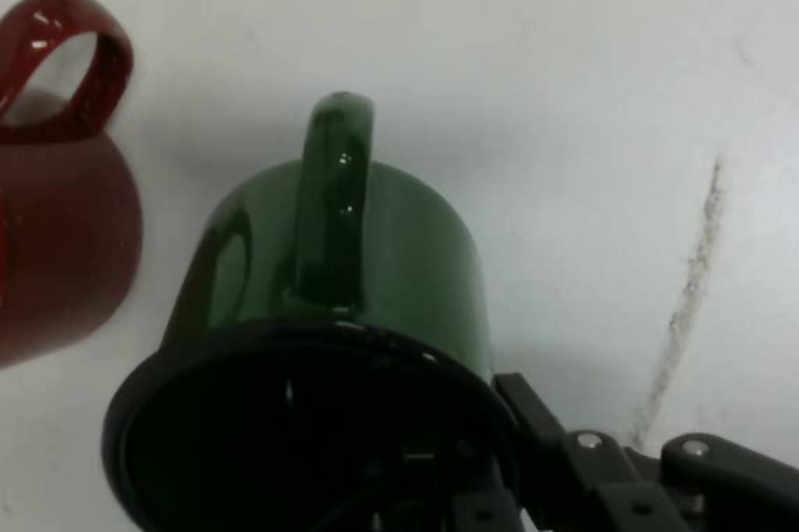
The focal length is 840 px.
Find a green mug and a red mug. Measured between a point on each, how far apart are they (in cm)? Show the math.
Green mug: at (357, 304), depth ~ 15.3 cm
Red mug: at (28, 209), depth ~ 20.0 cm
Difference across the image ~ 8.1 cm
Depth difference = 20.0 - 15.3 = 4.7 cm
Straight-line distance = sqrt(difference across the image**2 + depth difference**2) = sqrt(8.1**2 + 4.7**2) = 9.4 cm
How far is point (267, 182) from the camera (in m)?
0.195
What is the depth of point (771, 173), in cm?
23.1
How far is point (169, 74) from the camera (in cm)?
25.6
